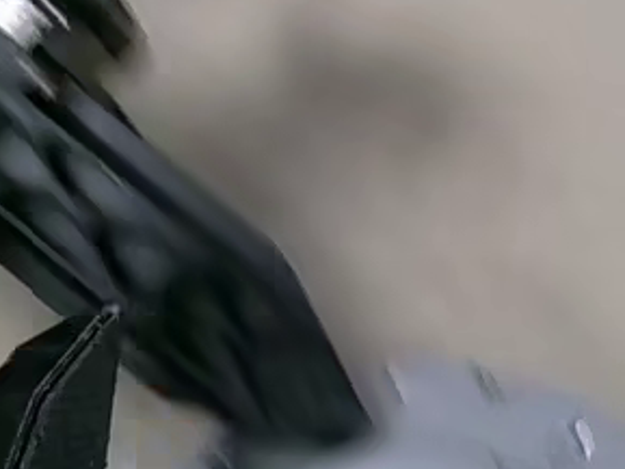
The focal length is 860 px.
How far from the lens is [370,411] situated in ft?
0.468

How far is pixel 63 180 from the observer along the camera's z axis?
0.400 feet

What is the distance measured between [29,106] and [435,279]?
0.084 m

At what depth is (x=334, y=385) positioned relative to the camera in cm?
13.8

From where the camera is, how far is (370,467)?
5.34 inches

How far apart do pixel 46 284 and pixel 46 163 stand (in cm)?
1.8

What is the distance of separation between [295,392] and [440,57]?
0.112 metres

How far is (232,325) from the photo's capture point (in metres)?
0.129

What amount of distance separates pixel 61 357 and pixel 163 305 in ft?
0.132

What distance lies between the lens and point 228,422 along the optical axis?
0.137 meters

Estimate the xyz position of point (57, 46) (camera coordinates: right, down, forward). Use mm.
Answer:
(-36, -26, 119)

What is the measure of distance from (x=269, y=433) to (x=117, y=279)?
3.5cm

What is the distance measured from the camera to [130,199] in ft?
0.403

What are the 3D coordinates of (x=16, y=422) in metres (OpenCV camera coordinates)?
(-0.026, 0.017, 0.076)

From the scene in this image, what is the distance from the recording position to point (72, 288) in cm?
12.6

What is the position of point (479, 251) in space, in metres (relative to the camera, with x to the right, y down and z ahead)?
(0.034, 0.003, 0.175)

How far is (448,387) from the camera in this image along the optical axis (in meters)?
0.147
